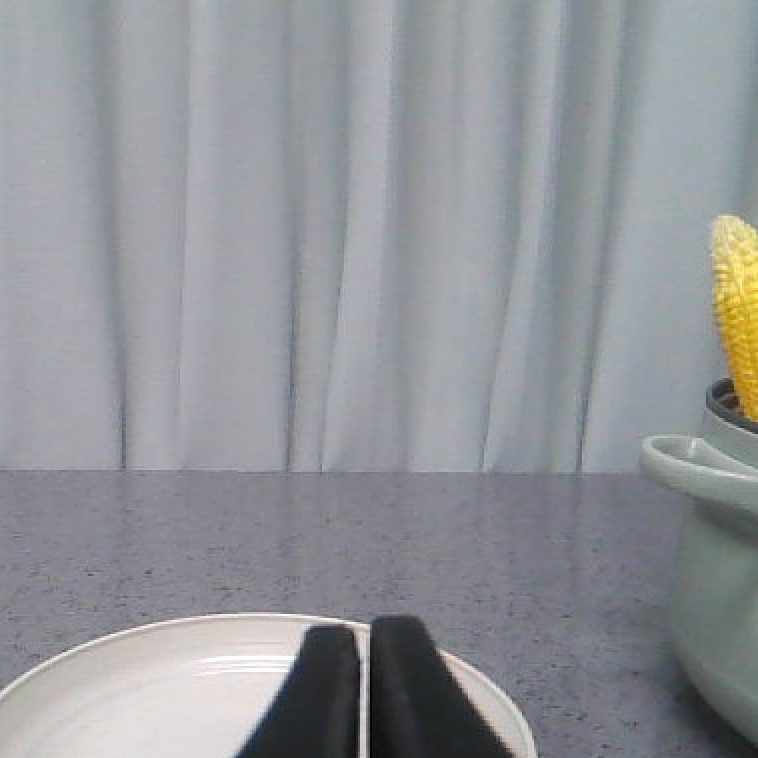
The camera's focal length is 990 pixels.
- Need the left-right offset of the white plate located at (125,743) wrt the fingertips.
A: 88 mm right B: 88 mm left
- B
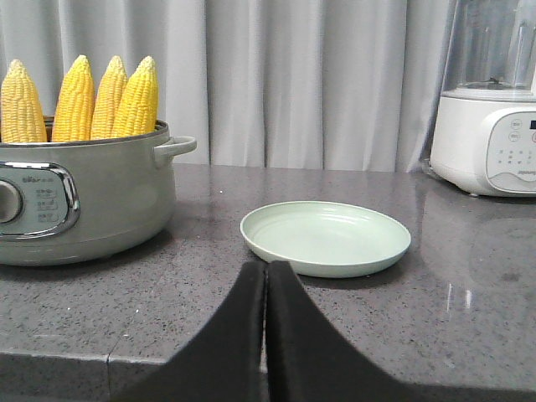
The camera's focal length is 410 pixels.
- Need the left-right offset of the green plate wrt the fingertips.
A: 75 mm left B: 75 mm right
- B
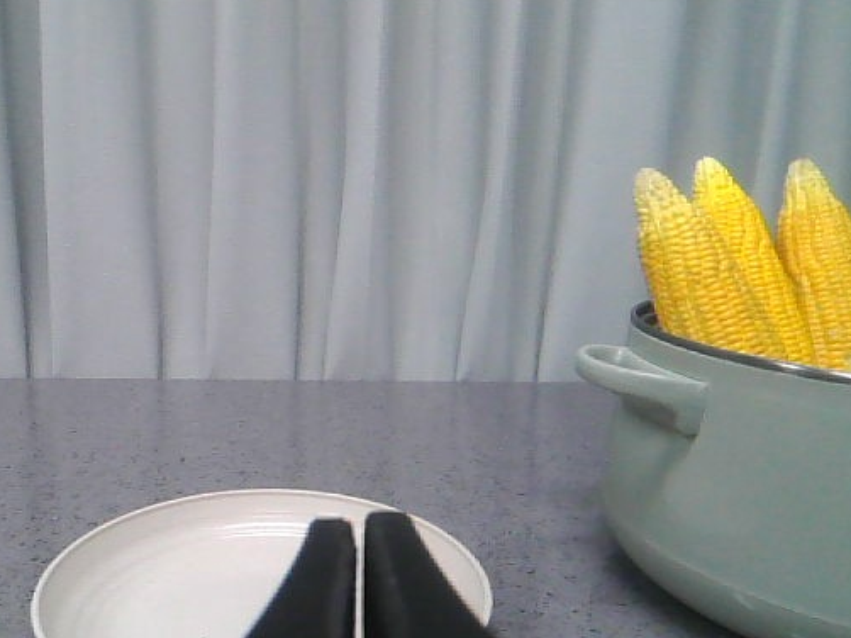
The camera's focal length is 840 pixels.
- Need the left-right offset of the white plate located at (172,584) wrt the fingertips.
A: 86 mm left B: 86 mm right
- A
